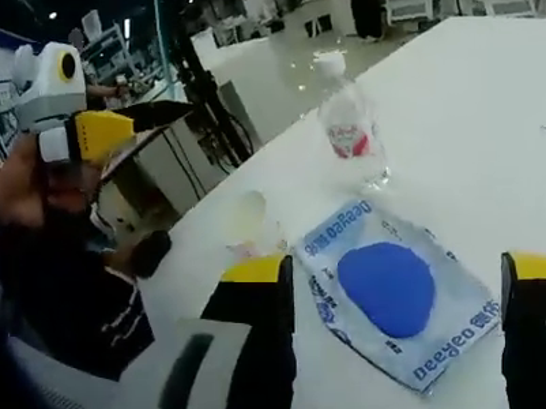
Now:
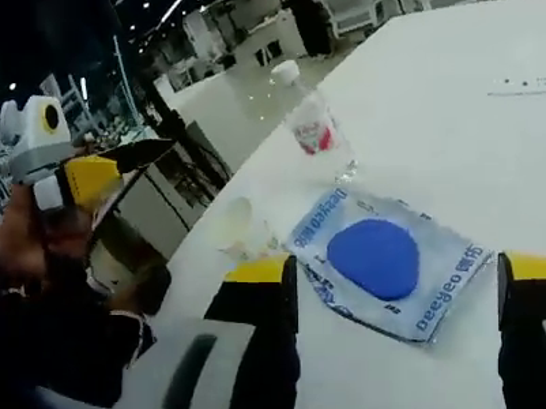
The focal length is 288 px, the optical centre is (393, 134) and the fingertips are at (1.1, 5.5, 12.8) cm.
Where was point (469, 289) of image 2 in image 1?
[478, 348]
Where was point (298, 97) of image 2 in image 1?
[338, 85]
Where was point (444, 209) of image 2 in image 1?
[472, 249]
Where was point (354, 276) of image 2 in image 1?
[361, 300]
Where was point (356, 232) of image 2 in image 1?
[372, 253]
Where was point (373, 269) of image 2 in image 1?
[383, 298]
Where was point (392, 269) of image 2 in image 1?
[403, 304]
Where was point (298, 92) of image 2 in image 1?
[338, 82]
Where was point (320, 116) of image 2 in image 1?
[359, 120]
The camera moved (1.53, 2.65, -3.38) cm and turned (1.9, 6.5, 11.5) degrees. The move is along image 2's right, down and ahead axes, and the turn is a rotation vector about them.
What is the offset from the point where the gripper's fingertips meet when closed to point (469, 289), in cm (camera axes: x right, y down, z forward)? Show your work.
In image 1: (478, 348)
Lens distortion: too large to triangulate
Estimated depth: about 21.6 cm
Right of the camera: about 6.5 cm
Down from the camera: about 13.4 cm
From the fingertips = (right, down, depth) - fingertips = (6.5, 13.4, 21.6) - (1.1, 5.5, 12.8) = (5.4, 7.9, 8.8) cm
If I closed now, would that point be between the fingertips? no
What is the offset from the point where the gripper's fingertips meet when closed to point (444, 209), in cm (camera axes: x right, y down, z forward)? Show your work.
In image 1: (472, 249)
Lens distortion: too large to triangulate
Estimated depth: about 29.6 cm
Right of the camera: about 5.4 cm
Down from the camera: about 8.0 cm
From the fingertips = (right, down, depth) - fingertips = (5.4, 8.0, 29.6) - (1.1, 5.5, 12.8) = (4.3, 2.5, 16.8) cm
If I closed now, would that point be between the fingertips? no
